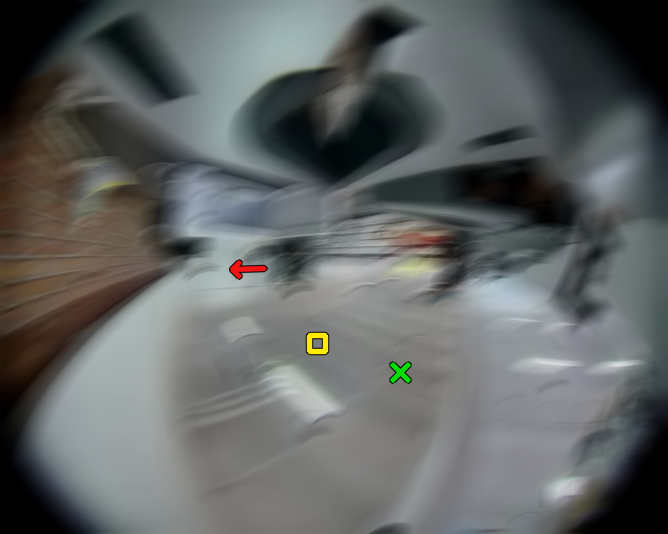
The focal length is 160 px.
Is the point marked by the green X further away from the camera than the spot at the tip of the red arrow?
no
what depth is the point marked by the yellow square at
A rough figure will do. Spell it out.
four hundred thirty-eight centimetres
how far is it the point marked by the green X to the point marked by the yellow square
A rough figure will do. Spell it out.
two hundred thirty-nine centimetres
